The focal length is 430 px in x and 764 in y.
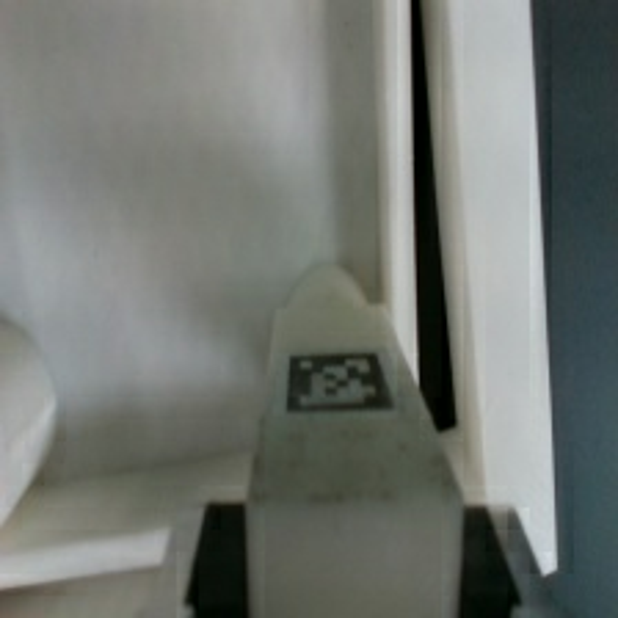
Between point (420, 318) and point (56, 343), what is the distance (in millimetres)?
127

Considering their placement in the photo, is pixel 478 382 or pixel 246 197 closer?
pixel 478 382

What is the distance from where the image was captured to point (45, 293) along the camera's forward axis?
152 mm

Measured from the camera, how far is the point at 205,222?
148 millimetres

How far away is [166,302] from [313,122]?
61 mm

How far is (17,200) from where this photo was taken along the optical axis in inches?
5.82

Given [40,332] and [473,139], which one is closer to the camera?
[473,139]

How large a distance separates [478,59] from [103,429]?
141 millimetres

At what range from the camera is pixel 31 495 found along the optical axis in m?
0.136

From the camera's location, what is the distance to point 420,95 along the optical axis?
139mm

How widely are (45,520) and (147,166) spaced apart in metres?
0.068

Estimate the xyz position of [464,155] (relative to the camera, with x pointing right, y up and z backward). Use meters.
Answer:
(0.041, 0.022, -0.117)

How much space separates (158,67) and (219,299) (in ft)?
0.153

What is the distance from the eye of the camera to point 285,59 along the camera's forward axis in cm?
14.0

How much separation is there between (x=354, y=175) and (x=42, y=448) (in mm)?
111

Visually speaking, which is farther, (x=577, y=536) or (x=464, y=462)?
(x=577, y=536)

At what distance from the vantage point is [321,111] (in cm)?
14.2

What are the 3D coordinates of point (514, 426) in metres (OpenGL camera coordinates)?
(0.059, -0.020, -0.128)

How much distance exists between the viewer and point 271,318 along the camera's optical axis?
6.01 inches

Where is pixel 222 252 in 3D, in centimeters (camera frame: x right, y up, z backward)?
(-3.1, 1.0, -14.9)

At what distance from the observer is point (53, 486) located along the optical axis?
148 mm
